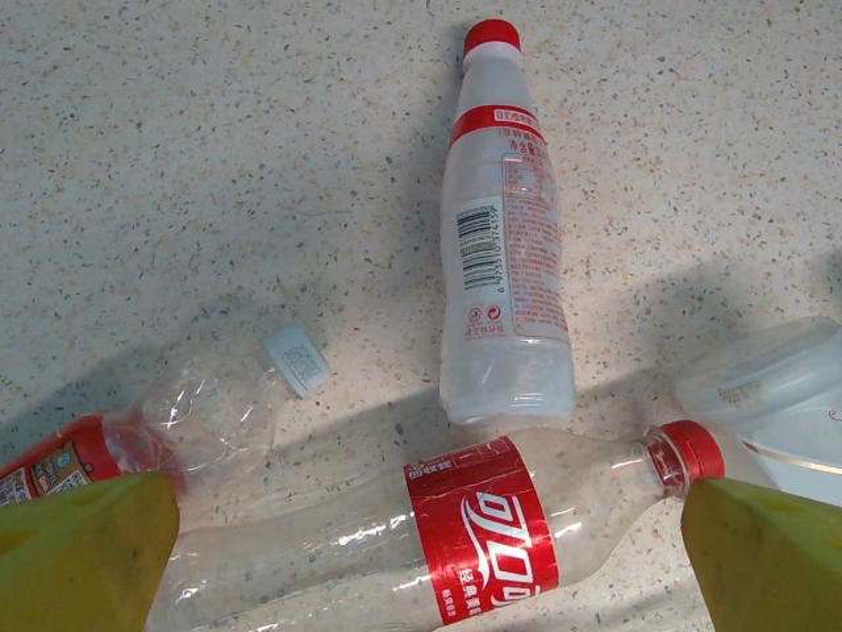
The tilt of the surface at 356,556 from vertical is 80°.
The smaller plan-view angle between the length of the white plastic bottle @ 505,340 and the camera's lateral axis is 89°.
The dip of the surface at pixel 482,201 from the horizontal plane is 26°.
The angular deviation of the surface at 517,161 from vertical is 77°.
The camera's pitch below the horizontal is 78°.
